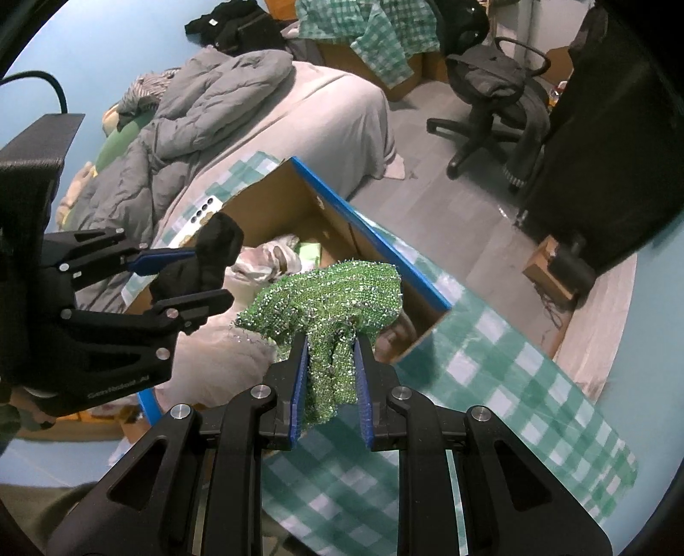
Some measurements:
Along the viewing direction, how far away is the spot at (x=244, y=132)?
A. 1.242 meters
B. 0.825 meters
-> B
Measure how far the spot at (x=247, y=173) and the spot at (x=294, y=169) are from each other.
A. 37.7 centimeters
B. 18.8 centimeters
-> B
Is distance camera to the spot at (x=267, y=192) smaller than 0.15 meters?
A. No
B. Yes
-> A
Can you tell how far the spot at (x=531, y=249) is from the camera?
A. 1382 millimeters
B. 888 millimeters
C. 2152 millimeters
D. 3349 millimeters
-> B
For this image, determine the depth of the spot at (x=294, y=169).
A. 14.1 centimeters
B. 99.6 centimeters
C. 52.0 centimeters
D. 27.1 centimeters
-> D
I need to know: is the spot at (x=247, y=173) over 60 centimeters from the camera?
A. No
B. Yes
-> A
